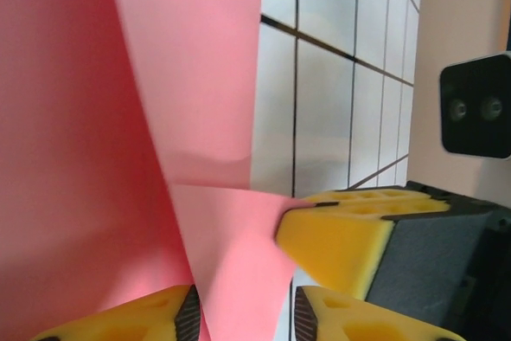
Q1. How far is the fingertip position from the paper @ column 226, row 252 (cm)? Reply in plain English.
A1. The gap from the gripper tips to the paper @ column 226, row 252 is around 4.6 cm.

